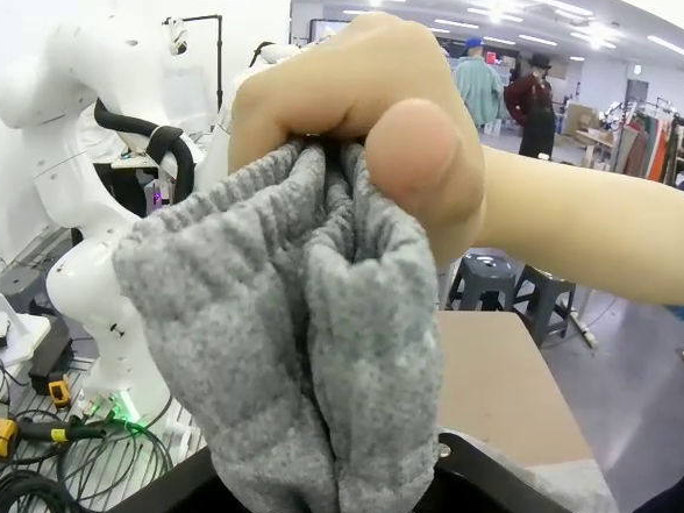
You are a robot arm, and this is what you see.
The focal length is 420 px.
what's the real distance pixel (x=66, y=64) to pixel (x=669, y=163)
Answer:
525.3 centimeters
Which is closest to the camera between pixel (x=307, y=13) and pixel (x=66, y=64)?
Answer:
pixel (x=66, y=64)
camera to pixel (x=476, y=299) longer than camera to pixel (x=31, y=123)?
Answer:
yes
